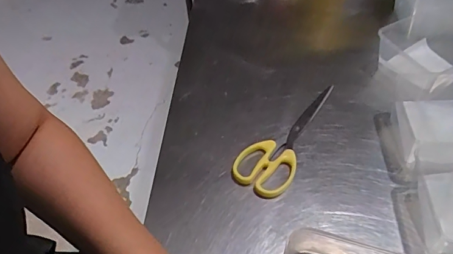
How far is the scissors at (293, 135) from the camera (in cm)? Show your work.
Opposite edges: (233, 162), (333, 87)
Physical size across the view ≈ 15.7 cm
Apparent size = √((333 - 233)² + (162 - 87)²) = 125 px
Focal length ≈ 400 px
Depth = focal length · physical size / apparent size = 400 · 15.7 / 125 = 50.2 cm
